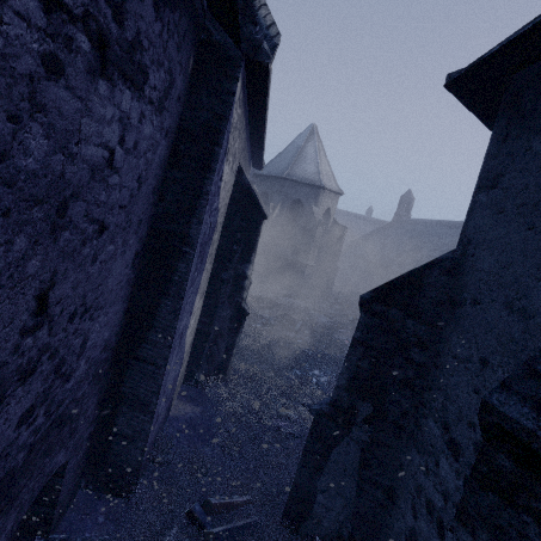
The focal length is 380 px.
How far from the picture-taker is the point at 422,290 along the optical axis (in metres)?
5.28

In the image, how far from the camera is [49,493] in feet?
15.9

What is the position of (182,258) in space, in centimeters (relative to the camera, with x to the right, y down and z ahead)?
(-132, -19, 553)

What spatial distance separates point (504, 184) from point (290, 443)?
21.0ft

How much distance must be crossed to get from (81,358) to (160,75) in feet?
10.3

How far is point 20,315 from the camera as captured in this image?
2.44 m

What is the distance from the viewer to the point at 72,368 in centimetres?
381

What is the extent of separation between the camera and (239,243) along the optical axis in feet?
31.6

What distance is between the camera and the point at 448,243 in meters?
35.9

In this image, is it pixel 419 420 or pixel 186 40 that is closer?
pixel 186 40

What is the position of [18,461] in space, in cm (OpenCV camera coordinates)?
(-210, 158, 315)

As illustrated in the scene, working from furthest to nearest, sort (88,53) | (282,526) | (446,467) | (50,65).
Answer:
(282,526) > (446,467) > (88,53) > (50,65)

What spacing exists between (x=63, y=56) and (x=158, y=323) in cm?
415

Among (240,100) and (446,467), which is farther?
(240,100)

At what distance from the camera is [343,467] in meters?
5.78

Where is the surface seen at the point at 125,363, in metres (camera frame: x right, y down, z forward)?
(-2.22, 1.40, 5.78)

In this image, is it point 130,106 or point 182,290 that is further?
point 182,290

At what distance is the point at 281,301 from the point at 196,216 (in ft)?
58.5

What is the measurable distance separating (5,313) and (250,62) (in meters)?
4.62

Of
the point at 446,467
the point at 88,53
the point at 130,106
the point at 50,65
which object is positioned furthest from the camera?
the point at 446,467

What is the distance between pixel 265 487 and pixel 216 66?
6690 mm

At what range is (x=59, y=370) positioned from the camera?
3452mm

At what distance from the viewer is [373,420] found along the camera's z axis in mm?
5599
